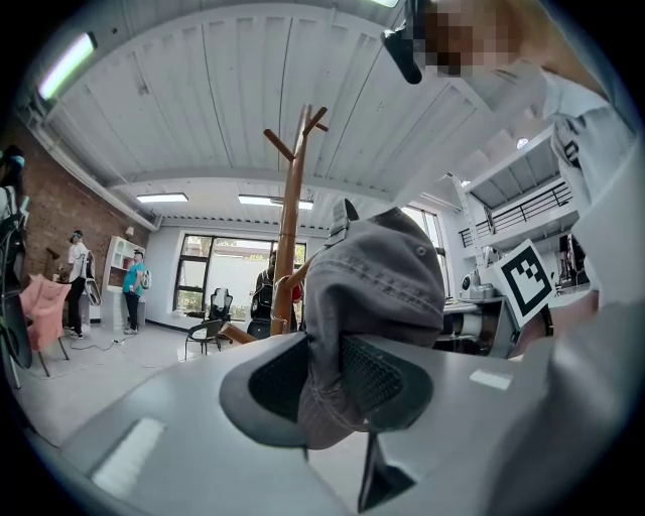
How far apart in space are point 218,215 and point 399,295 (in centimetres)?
425.8

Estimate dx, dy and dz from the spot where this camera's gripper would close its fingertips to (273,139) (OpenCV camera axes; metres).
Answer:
(-0.114, -0.312, 0.168)

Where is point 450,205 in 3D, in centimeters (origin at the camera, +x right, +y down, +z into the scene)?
(528.3, -212.5, 495.2)

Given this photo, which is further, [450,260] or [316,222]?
[450,260]

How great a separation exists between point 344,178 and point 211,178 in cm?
206.8

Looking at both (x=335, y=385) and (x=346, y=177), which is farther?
(x=346, y=177)

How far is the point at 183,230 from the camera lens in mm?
3302

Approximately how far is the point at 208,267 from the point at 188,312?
125.6 cm

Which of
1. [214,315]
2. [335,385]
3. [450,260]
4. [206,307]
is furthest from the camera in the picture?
[450,260]

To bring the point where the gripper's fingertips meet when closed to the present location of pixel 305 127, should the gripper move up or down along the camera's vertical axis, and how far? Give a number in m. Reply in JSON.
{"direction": "up", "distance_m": 0.390}

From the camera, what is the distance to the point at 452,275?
454.6 centimetres

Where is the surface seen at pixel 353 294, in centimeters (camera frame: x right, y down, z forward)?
(1.9, 2.4, 9.2)

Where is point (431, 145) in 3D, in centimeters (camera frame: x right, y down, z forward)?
(142.2, -144.3, 144.9)

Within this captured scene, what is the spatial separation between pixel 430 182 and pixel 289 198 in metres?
2.507

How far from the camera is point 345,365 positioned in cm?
8.5

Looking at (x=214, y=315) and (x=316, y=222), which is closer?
(x=214, y=315)

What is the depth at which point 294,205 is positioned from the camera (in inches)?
10.92

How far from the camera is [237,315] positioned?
10.950ft

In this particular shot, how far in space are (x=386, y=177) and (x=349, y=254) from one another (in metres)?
2.646

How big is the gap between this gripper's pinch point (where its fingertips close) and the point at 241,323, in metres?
3.818

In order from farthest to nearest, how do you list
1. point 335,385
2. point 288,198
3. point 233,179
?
1. point 233,179
2. point 288,198
3. point 335,385

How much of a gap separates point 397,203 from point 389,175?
20.56 inches

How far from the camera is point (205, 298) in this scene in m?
3.231

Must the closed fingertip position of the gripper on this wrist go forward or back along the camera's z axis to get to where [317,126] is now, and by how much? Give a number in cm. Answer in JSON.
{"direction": "forward", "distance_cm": 30.3}

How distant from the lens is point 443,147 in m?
1.342

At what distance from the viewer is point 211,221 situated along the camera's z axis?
3419 millimetres

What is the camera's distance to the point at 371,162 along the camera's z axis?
192.8 centimetres
